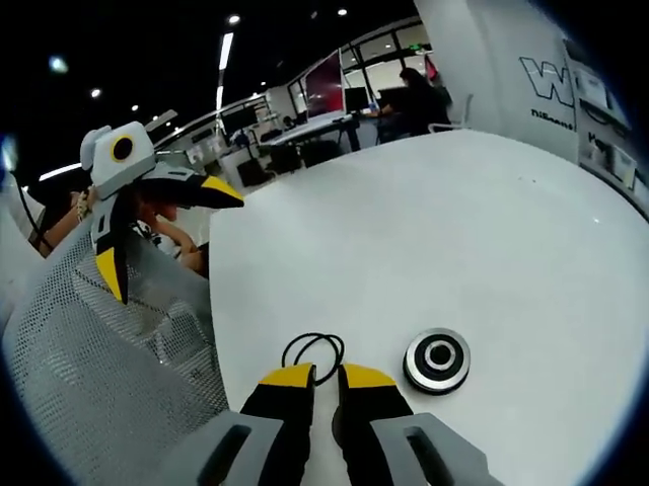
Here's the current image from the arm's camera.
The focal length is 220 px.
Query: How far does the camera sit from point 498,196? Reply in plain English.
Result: Approximately 25.1 centimeters.
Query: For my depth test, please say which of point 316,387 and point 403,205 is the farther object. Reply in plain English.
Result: Point 403,205 is farther.
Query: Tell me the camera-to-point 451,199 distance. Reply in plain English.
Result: Depth: 27.1 centimeters.
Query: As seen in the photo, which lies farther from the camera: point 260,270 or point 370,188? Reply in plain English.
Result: I'd go with point 370,188.
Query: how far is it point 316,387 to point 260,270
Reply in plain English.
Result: roughly 15.5 centimeters
